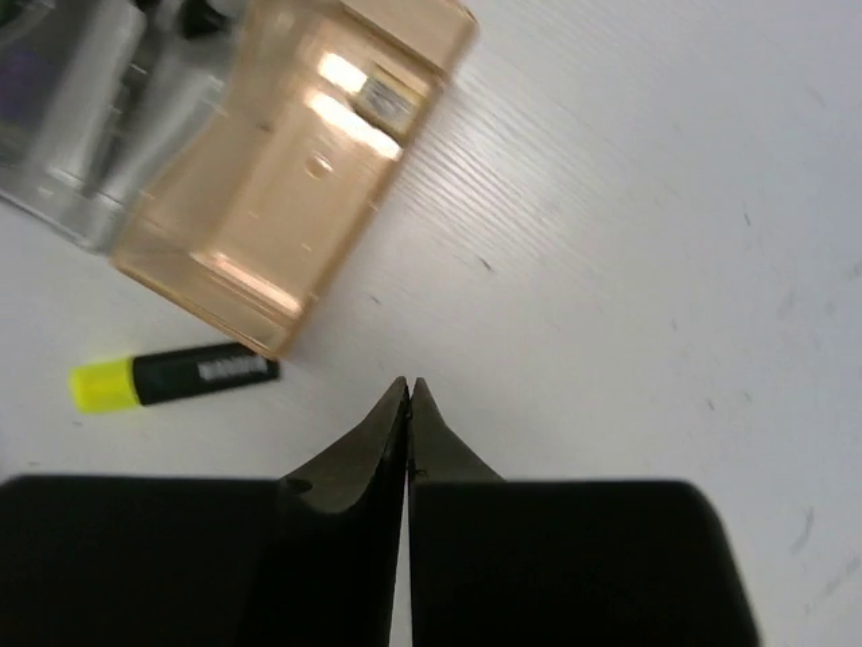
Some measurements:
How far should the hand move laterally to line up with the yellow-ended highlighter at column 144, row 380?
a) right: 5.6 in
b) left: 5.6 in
b

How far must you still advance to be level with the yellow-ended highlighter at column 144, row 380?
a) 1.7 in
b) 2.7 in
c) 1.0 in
b

